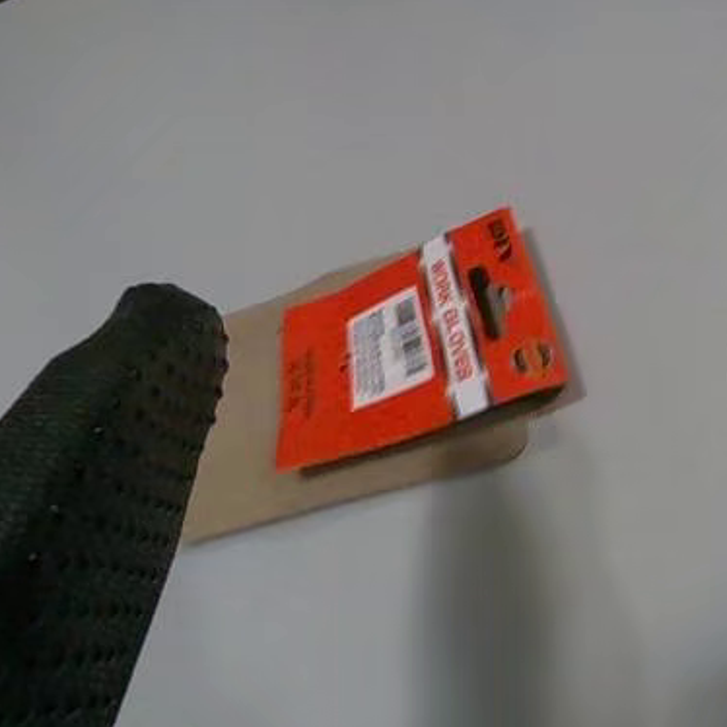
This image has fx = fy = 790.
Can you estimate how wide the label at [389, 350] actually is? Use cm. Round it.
approx. 2 cm

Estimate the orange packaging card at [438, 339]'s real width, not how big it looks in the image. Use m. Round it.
approx. 0.07 m

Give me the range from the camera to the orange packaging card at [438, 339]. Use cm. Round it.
approx. 19 cm

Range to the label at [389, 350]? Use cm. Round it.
approx. 19 cm

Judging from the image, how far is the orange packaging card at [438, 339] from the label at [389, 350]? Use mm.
approx. 13 mm

